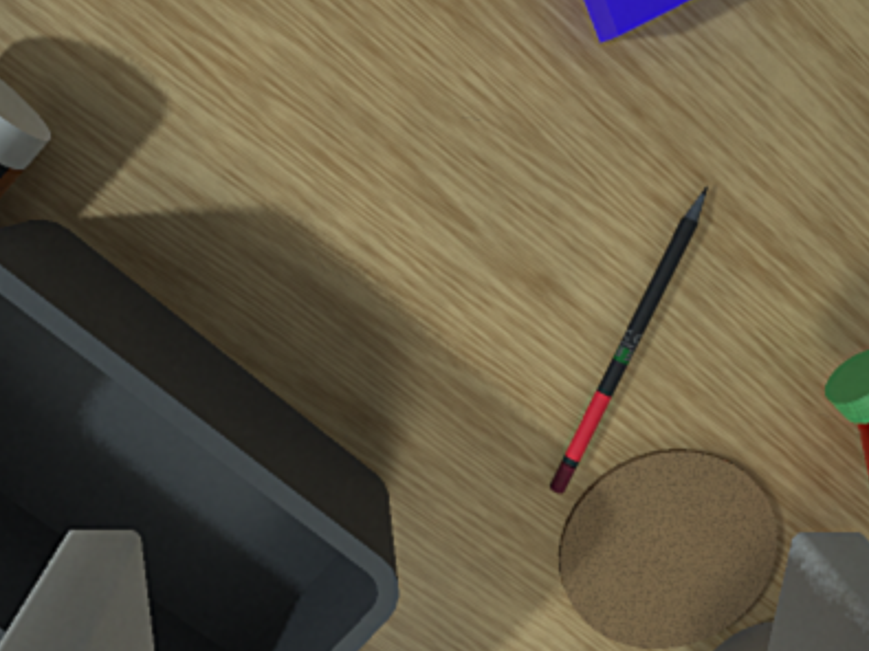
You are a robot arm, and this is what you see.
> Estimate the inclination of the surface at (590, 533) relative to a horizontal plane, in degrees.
0
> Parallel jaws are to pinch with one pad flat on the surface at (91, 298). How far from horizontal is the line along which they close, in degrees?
0
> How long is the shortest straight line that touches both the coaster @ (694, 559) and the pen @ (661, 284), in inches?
0.4
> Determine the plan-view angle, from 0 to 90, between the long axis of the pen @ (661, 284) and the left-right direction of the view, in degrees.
67
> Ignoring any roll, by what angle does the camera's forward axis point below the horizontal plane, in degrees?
77
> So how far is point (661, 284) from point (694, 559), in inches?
5.3
